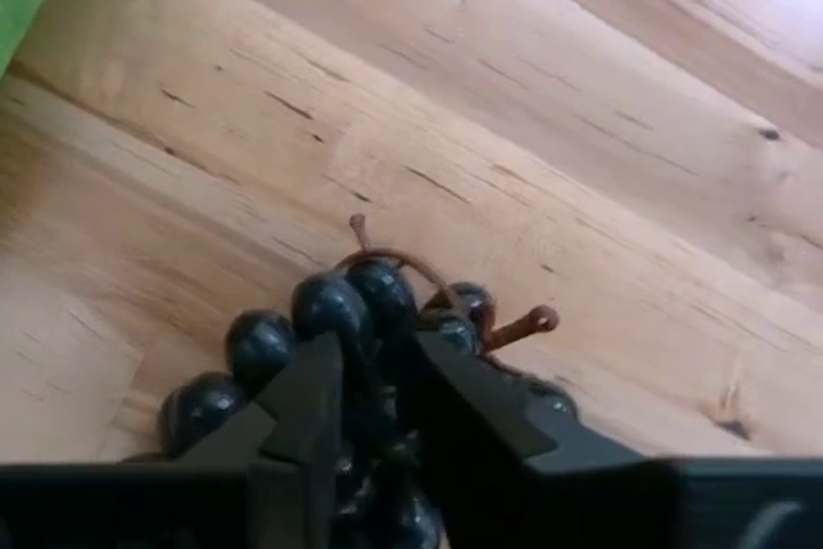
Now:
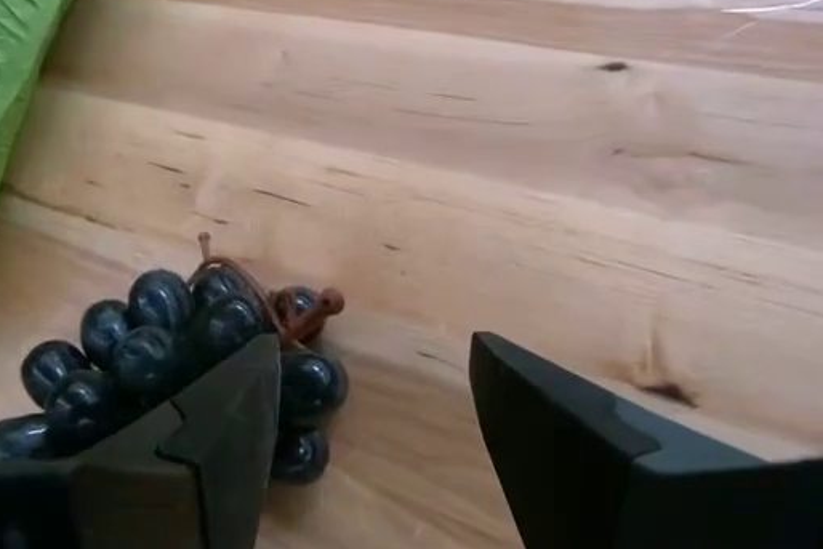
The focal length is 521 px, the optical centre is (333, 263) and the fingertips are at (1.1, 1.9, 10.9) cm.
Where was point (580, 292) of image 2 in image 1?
[694, 339]
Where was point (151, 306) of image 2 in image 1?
[328, 313]
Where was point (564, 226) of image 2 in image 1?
[695, 278]
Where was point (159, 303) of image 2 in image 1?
[337, 309]
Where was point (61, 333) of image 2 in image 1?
[129, 304]
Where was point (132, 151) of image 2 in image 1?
[238, 66]
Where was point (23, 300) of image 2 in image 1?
[60, 248]
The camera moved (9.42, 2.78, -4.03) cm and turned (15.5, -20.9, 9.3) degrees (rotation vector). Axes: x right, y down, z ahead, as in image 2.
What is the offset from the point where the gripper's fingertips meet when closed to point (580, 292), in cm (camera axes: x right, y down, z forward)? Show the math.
Match in image 1: (694, 339)
Lens distortion: small
Corrected for the turn = (694, 339) rotated by (-15.5, 20.9, -9.3) degrees = (1184, 452)
Disparity in x = 1184 - 580 = 604 px
Pixels from centre = 1184 - 333 = 851 px
Depth = (focal length * move right - pixels from centre * move ahead) / disparity = (521 * 9.42 - 851 * (-4.03)) / 604 = (4907.82 - (-3429.53)) / 604 = 8337.35 / 604 = 13.8 cm
Right of the camera = (x - centre x) * depth / focal length = (580 - 333) * 13.8 / 521 = 6.5 cm
Down from the camera = (y - centre y) * depth / focal length = (292 - 263) * 13.8 / 521 = 0.8 cm
Offset = (right, down, depth) - fingertips = (6.5, 0.8, 13.8) - (1.1, 1.9, 10.9) = (5.4, -1.1, 2.9) cm
Between the fingers? no
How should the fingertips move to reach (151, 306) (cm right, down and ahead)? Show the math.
Match in image 1: (328, 313)
Lens distortion: small
Corrected for the turn = (328, 313) rotated by (-15.5, 20.9, -9.3) degrees = (556, 456)
Disparity in x = 556 - 151 = 405 px
Pixels from centre = 556 - 333 = 223 px
Depth = (focal length * move right - pixels from centre * move ahead) / disparity = (521 * 9.42 - 223 * (-4.03)) / 405 = (4907.82 - (-898.69)) / 405 = 5806.51 / 405 = 14.3 cm
Right of the camera = (x - centre x) * depth / focal length = (151 - 333) * 14.3 / 521 = -5.0 cm
Down from the camera = (y - centre y) * depth / focal length = (306 - 263) * 14.3 / 521 = 1.2 cm
Offset = (right, down, depth) - fingertips = (-5.0, 1.2, 14.3) - (1.1, 1.9, 10.9) = (-6.1, -0.7, 3.4) cm
Between the fingers? no
